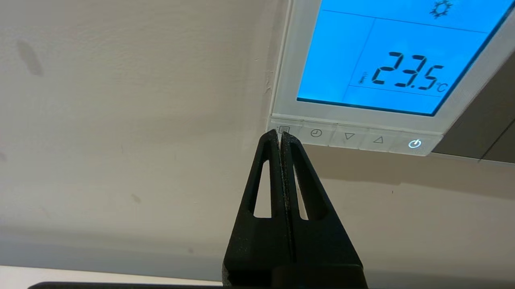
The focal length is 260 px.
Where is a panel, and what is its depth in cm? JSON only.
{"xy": [287, 72], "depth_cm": 10.5}
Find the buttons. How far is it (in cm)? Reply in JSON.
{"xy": [349, 137], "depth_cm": 12.6}
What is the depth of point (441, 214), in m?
0.199
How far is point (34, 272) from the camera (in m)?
0.233
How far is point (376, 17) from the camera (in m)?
0.090
